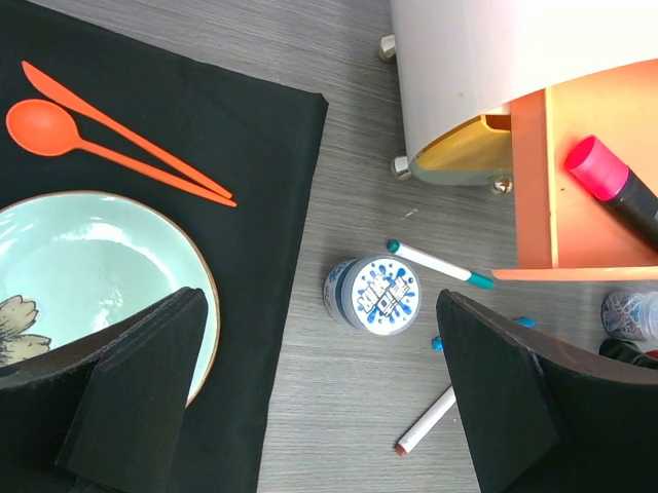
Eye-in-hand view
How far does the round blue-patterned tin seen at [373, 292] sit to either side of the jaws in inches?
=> right 1.5
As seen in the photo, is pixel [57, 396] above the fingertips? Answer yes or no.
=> no
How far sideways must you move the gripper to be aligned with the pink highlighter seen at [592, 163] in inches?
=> right 6.3
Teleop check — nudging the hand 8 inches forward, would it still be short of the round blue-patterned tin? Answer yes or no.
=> no
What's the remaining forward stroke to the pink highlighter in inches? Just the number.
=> 4.2
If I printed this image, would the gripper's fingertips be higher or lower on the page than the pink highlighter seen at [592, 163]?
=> lower
